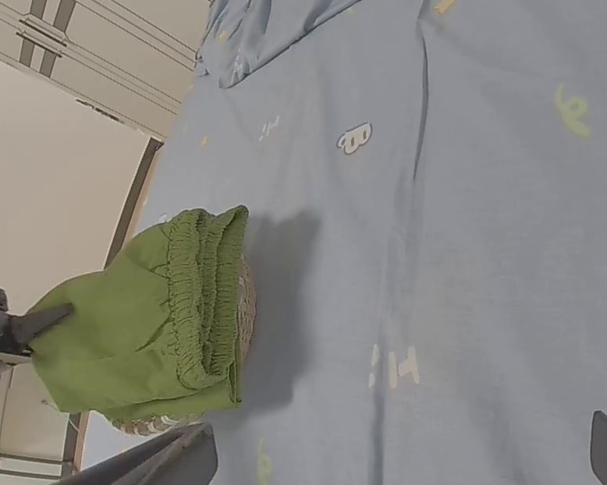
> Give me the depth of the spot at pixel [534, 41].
0.281 m
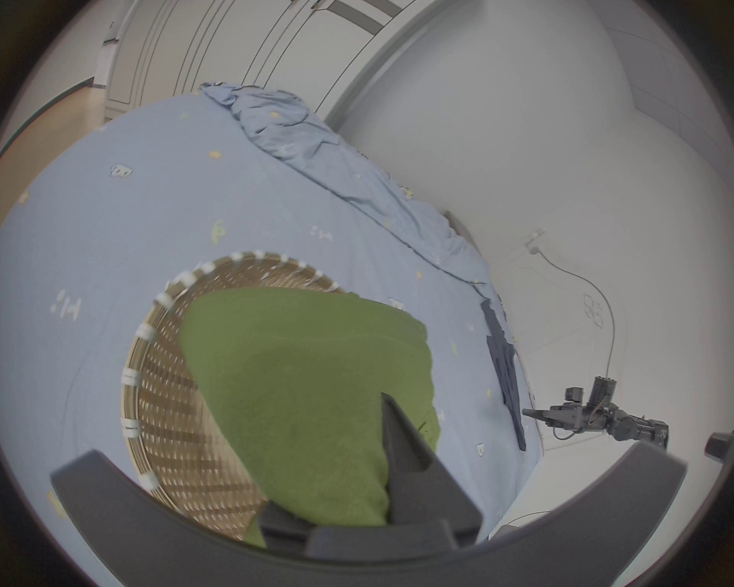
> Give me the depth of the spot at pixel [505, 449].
0.468 m
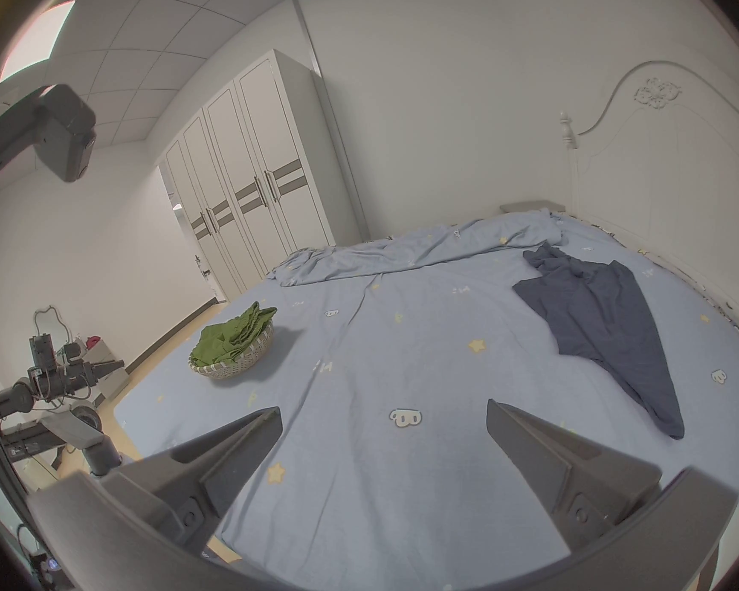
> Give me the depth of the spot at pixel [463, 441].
0.252 m
